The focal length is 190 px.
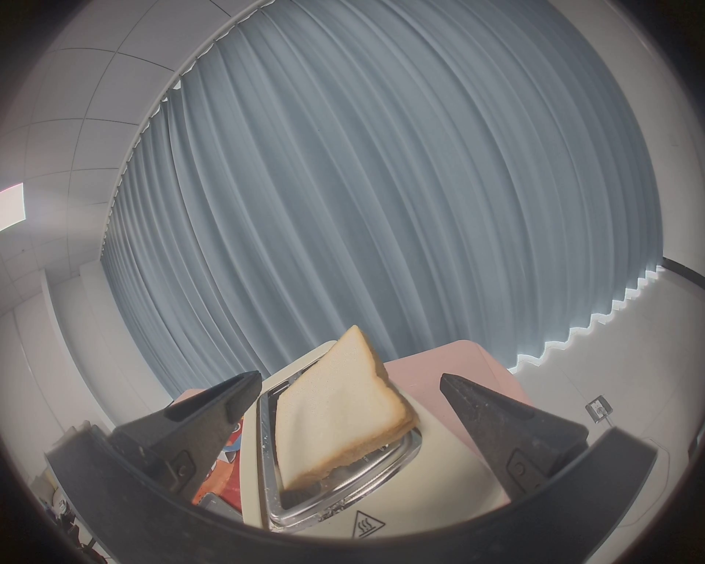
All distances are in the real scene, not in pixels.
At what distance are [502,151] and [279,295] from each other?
1.28 meters

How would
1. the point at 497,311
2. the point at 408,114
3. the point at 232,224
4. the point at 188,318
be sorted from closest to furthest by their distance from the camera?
1. the point at 408,114
2. the point at 497,311
3. the point at 232,224
4. the point at 188,318

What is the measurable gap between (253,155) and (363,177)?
0.57 metres

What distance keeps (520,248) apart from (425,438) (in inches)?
38.00

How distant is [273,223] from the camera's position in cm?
87.5

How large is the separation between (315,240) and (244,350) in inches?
35.12

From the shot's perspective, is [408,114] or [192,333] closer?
[408,114]

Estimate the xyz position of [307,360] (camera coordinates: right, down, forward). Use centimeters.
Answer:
(-5.2, 9.2, 20.9)

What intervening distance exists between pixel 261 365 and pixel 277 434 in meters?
1.27

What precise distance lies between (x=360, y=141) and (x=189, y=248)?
1.21 m

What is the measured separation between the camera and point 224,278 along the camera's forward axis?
3.288 ft

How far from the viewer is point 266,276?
100.1 cm

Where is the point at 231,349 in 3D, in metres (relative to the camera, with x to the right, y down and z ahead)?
(-0.861, 0.480, 1.180)

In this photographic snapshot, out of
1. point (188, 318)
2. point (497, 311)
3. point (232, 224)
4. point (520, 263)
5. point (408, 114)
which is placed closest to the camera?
point (408, 114)

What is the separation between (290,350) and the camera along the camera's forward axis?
3.478 ft

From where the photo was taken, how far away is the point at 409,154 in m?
0.66

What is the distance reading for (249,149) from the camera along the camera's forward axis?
765 millimetres

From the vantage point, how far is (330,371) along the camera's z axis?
117mm

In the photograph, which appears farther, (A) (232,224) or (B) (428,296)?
(A) (232,224)

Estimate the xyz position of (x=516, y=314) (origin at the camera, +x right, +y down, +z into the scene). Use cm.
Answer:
(83.6, 16.9, 77.7)

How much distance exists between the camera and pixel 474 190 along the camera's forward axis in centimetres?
65.1

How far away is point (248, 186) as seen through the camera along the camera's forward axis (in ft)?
2.73

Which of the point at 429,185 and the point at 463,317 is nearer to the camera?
the point at 429,185
